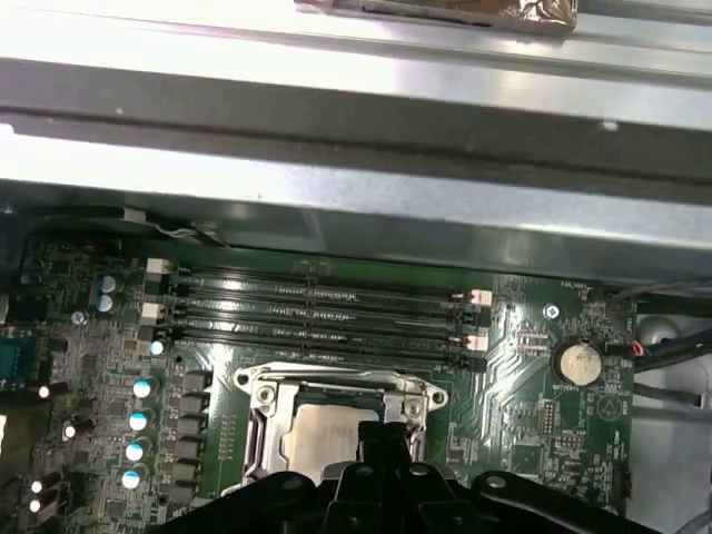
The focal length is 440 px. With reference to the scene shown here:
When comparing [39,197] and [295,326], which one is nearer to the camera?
[39,197]

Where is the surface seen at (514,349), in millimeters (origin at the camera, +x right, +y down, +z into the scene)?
(79, 38, 215)

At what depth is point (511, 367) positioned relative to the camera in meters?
0.214

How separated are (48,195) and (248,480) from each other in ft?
0.471

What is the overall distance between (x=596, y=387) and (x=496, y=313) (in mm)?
61

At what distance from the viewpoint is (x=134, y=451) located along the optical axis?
0.199 metres

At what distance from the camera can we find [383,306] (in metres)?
0.213

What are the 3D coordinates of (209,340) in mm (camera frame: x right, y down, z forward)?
(-69, 33, 211)

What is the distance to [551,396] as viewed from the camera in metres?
0.213

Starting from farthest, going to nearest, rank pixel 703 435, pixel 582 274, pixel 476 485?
pixel 703 435, pixel 582 274, pixel 476 485

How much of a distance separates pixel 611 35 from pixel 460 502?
26.9 cm

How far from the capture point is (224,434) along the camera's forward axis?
0.209 m

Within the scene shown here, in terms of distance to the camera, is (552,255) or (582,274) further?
(582,274)

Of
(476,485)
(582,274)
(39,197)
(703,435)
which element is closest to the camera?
(476,485)

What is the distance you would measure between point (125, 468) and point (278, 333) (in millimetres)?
97

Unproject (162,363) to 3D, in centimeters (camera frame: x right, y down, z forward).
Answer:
(-9.1, 4.4, 21.1)

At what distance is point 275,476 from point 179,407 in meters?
0.114

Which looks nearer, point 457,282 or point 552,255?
point 552,255

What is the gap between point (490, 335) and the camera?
215mm

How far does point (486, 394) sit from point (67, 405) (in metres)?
0.201

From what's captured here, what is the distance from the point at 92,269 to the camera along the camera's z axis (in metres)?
0.213

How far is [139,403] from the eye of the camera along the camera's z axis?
20.9 centimetres

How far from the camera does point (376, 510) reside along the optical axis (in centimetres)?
9.1
